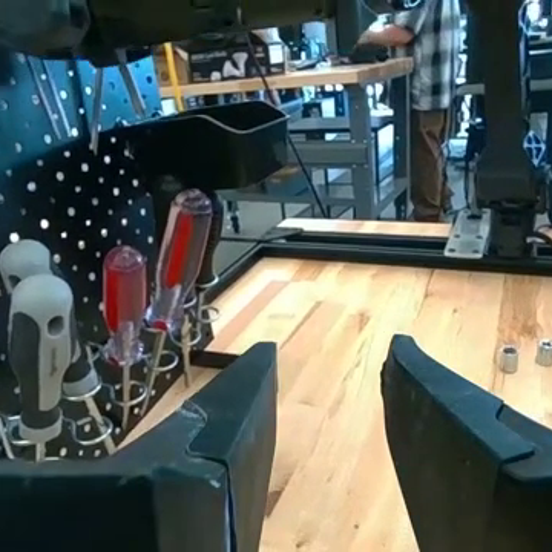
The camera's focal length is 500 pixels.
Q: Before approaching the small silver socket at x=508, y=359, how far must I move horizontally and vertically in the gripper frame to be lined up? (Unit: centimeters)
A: 19.5 to the right and 17.3 down
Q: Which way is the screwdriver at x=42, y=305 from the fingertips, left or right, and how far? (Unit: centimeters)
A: 12.1 to the left
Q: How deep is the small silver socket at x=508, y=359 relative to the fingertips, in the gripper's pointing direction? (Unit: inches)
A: 12.5
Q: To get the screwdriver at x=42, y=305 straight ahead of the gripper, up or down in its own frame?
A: down
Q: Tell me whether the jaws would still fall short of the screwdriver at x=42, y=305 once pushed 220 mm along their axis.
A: no
